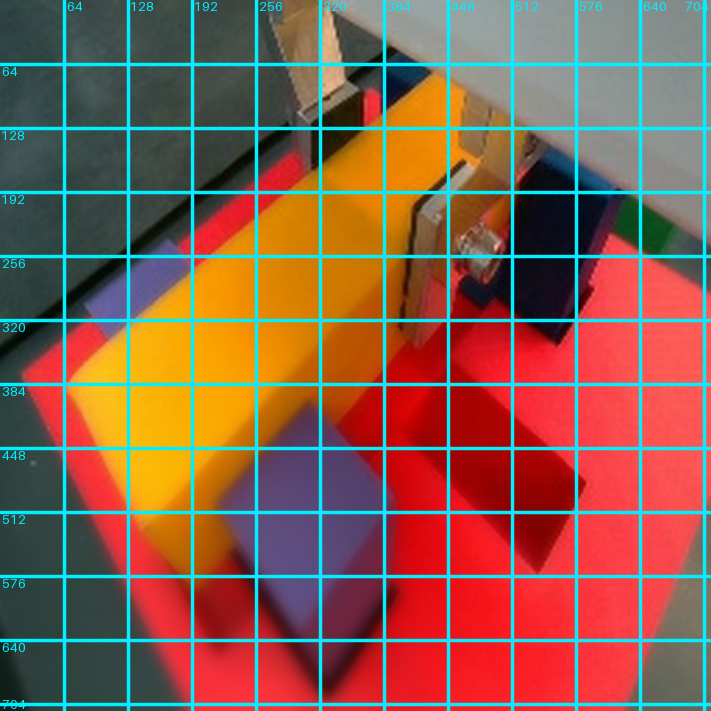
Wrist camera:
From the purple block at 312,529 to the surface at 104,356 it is 5.7 cm.
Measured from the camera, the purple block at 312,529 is 9.5 cm away.
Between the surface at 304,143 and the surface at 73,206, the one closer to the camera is the surface at 304,143.
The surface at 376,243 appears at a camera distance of 11.7 cm.
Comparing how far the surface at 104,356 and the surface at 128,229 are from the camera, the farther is the surface at 128,229.
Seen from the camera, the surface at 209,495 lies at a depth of 9.5 cm.
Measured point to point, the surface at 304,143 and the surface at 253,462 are 7.2 cm apart.
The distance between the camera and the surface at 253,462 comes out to 10.3 cm.
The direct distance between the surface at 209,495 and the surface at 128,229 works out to 25.3 cm.
